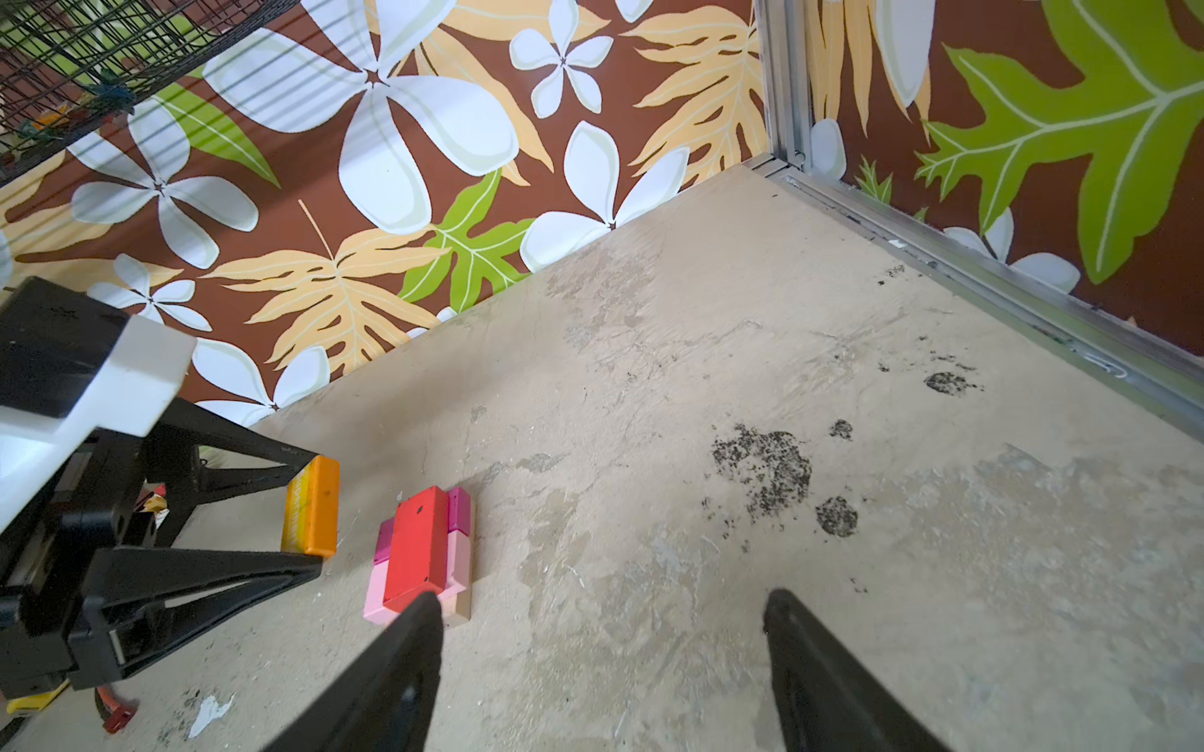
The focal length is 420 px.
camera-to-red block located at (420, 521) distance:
25 centimetres
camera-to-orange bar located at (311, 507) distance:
23 centimetres
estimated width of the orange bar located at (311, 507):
3 centimetres
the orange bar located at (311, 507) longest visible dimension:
5 centimetres
